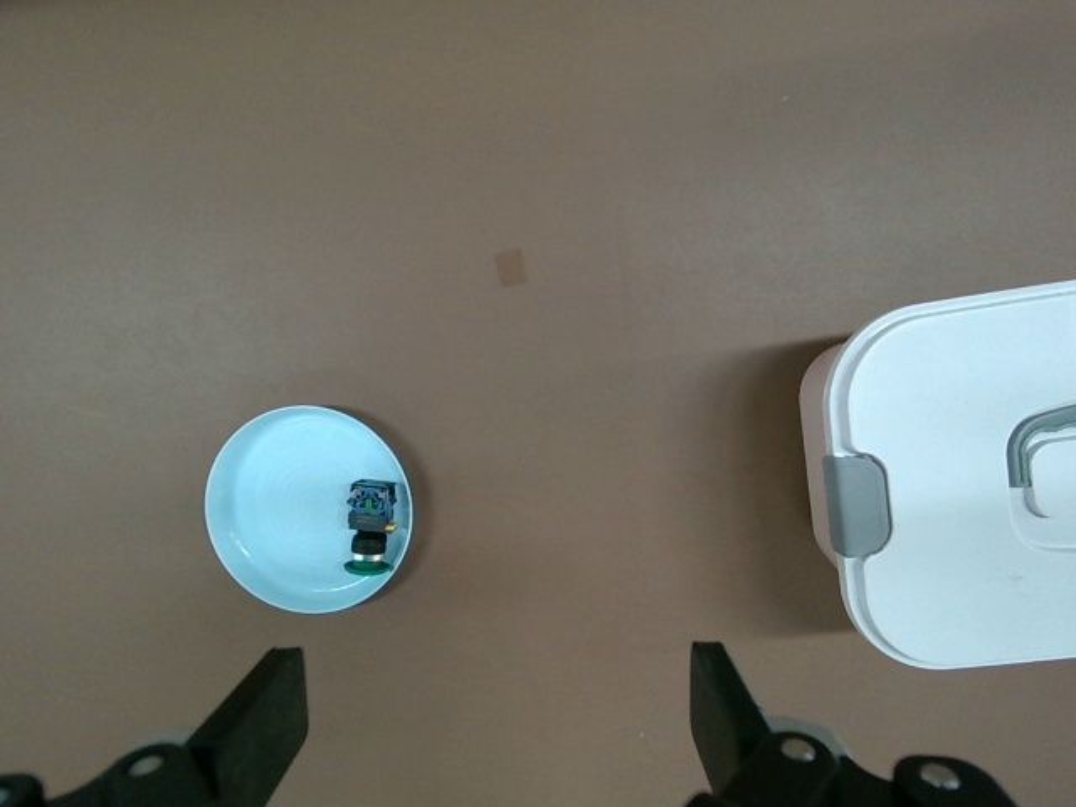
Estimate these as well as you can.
Q: Before the grasp: does the light blue plate at <281, 478> fit within a 40cm grip aperture? Answer yes or no.
A: yes
